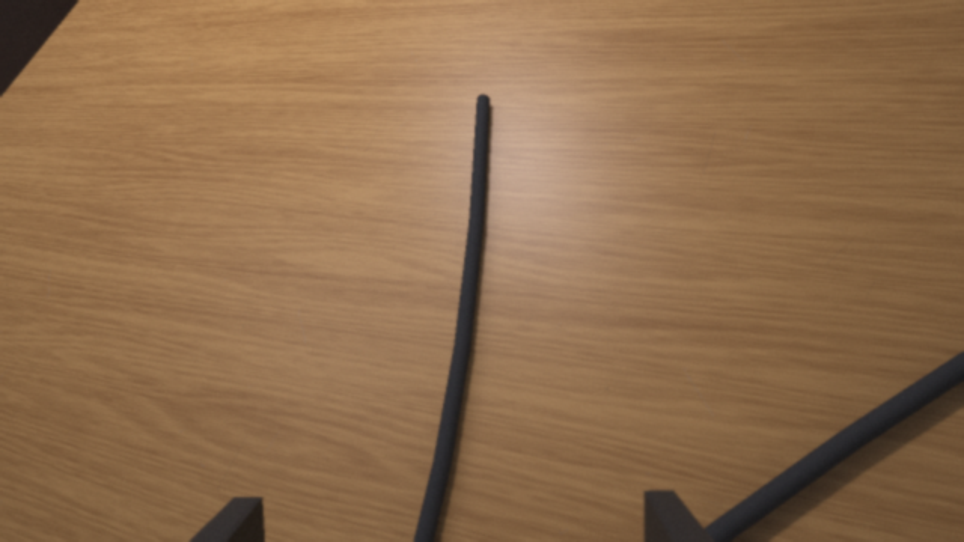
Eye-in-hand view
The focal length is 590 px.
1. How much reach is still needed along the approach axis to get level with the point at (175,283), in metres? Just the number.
0.157
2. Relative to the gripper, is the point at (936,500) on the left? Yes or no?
No.
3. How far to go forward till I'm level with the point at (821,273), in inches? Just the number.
3.2
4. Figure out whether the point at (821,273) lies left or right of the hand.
right
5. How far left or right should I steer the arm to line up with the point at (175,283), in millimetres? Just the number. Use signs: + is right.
-147
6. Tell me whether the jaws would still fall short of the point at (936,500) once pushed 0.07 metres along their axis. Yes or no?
No.
